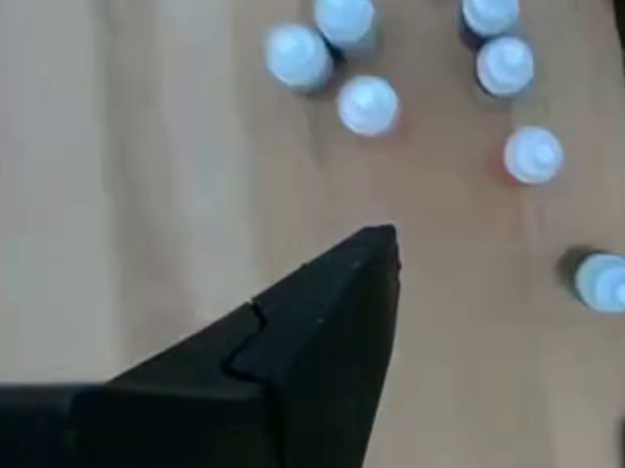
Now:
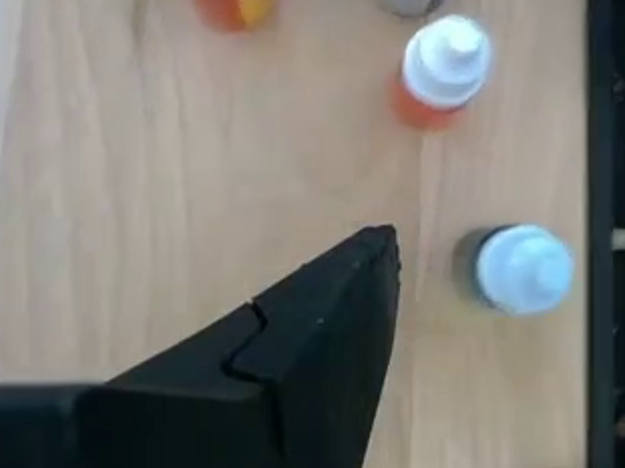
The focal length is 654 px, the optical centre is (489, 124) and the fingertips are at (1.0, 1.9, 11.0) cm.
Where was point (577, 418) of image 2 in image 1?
out of view
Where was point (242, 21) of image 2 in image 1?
[388, 143]
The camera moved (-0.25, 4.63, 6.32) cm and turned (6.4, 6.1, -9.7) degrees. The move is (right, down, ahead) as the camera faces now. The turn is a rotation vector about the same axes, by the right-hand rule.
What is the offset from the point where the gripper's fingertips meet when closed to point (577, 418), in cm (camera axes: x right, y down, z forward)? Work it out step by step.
In image 1: out of view, so can't triangulate
Depth ≈ 16.7 cm
Right of the camera = (x − centre x) × depth / focal length = (577 − 489) × 16.7 / 654 = 2.2 cm
Down from the camera = (y − centre y) × depth / focal length = (418 − 124) × 16.7 / 654 = 7.5 cm
Offset = (right, down, depth) − fingertips = (2.2, 7.5, 16.7) − (1.0, 1.9, 11.0) = (1.2, 5.6, 5.7) cm
Is that point where the fingertips would close? no
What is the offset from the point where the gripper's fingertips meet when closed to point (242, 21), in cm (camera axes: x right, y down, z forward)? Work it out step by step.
In image 1: (388, 143)
Lens distortion: small
With the camera's turn undone = (388, 143) rotated by (-6.4, -6.1, 9.7) degrees = (306, 194)
Shift in y = 194 − 21 = 173 px
Pixels from centre = 194 − 124 = 70 px
Depth = (focal length × move down − pixels from centre × move ahead) / shift = (654 × 4.63 − 70 × 6.32) / 173 = (3028.02 − 442.4) / 173 = 2585.62 / 173 = 14.9 cm
Right of the camera = (x − centre x) × depth / focal length = (242 − 489) × 14.9 / 654 = -5.6 cm
Down from the camera = (y − centre y) × depth / focal length = (21 − 124) × 14.9 / 654 = -2.3 cm
Offset = (right, down, depth) − fingertips = (-5.6, -2.3, 14.9) − (1.0, 1.9, 11.0) = (-6.6, -4.2, 3.9) cm
Is that point where the fingertips would close? no
